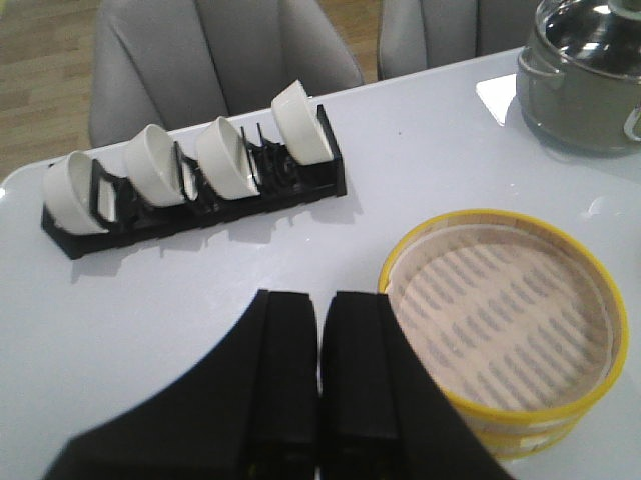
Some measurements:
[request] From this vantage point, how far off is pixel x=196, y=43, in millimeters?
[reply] Approximately 895 mm.
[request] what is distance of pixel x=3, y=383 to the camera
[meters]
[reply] Approximately 0.584 m.
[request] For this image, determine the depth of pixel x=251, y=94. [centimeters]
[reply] Somewhere near 95.0 cm.
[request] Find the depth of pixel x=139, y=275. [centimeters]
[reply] 65.9 cm.
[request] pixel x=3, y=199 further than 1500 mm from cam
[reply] no
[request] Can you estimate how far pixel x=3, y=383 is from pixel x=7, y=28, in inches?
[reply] ~112.5 in
